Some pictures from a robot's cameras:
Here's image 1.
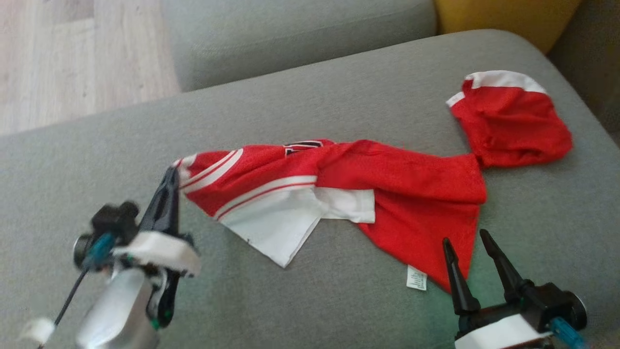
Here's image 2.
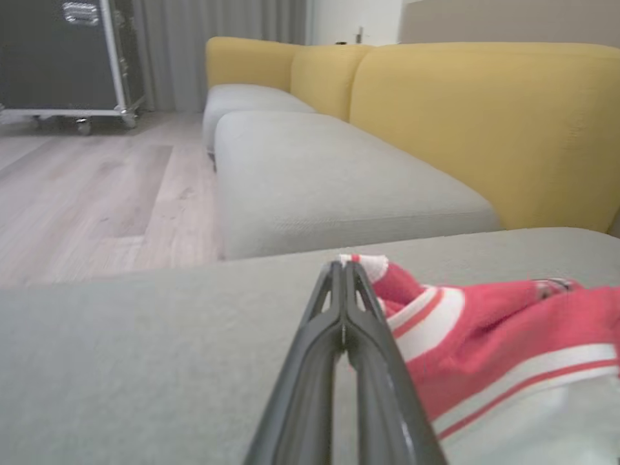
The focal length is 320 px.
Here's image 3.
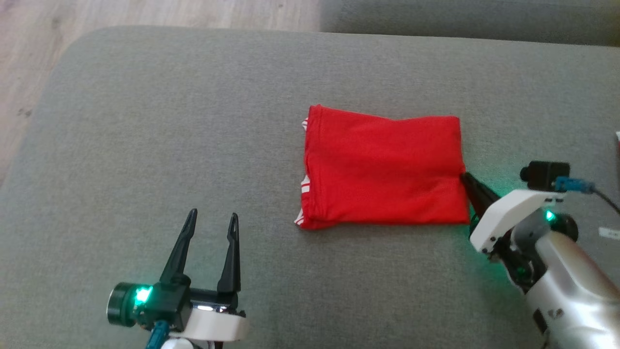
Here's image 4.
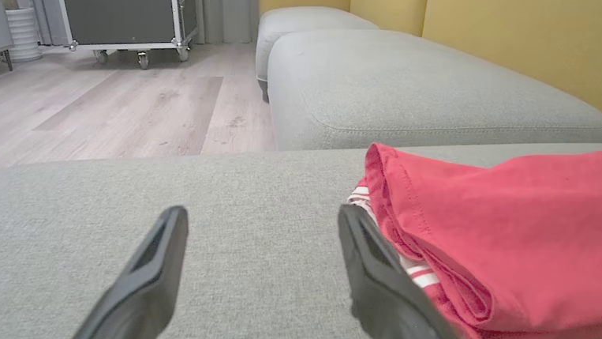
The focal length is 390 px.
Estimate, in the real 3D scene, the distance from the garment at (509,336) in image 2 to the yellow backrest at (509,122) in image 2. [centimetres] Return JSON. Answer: {"answer_cm": 69.8}
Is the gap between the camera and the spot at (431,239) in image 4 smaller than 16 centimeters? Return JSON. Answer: {"answer": false}
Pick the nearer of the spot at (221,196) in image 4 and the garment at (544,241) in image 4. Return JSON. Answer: {"answer": "garment at (544,241) in image 4"}
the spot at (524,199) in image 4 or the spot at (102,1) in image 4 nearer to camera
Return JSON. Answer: {"answer": "spot at (524,199) in image 4"}
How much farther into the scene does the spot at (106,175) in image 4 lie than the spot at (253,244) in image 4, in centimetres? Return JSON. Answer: {"answer_cm": 10.6}
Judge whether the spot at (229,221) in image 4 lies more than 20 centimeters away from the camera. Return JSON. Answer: {"answer": true}
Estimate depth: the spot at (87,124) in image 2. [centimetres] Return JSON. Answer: {"answer_cm": 212.6}
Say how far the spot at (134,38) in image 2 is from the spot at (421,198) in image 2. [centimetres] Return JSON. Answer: {"answer_cm": 297.9}
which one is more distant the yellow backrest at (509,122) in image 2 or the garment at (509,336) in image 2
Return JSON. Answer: {"answer": "yellow backrest"}
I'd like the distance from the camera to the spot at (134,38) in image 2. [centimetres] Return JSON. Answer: {"answer_cm": 264.5}
